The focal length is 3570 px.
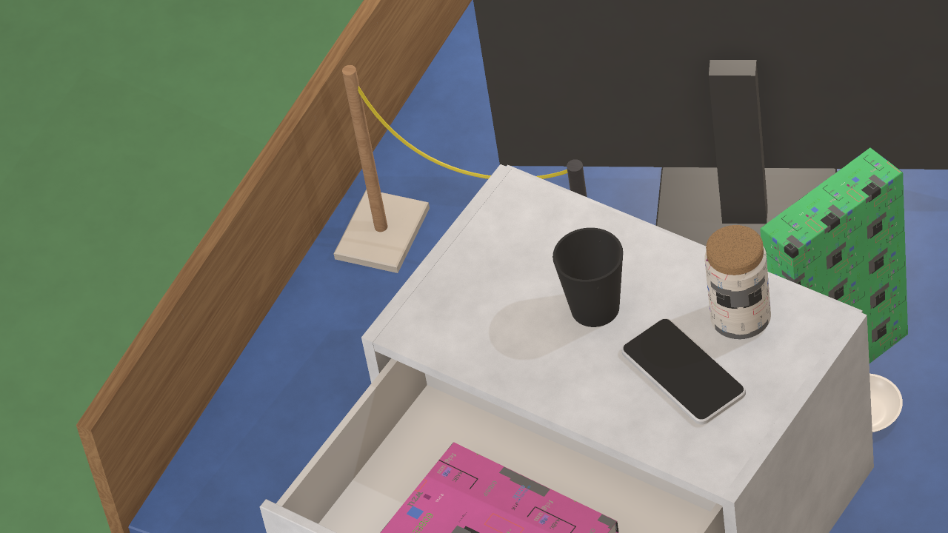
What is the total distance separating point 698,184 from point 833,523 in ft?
1.788

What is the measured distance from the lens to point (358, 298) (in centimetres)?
442.3

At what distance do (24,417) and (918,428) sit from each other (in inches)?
59.47

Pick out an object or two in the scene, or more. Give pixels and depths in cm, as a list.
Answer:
- phone (683,371): 392.4 cm
- cup (590,275): 400.3 cm

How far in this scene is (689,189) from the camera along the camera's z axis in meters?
4.463

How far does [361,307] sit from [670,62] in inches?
19.82

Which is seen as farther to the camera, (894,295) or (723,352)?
(894,295)

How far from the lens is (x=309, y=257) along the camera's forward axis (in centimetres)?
447.5

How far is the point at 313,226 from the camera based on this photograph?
4476 mm

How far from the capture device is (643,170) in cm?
450.5

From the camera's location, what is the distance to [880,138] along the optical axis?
14.135 feet

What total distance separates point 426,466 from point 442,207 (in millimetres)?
542

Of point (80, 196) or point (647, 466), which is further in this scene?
point (80, 196)

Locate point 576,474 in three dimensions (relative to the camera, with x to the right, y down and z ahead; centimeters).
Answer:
(11.5, 23.5, 402.3)

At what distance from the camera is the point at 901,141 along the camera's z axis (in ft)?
14.135

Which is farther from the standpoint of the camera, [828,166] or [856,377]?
[828,166]

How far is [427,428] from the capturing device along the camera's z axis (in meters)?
4.089

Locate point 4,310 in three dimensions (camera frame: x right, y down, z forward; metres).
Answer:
(-0.695, 0.065, 5.287)
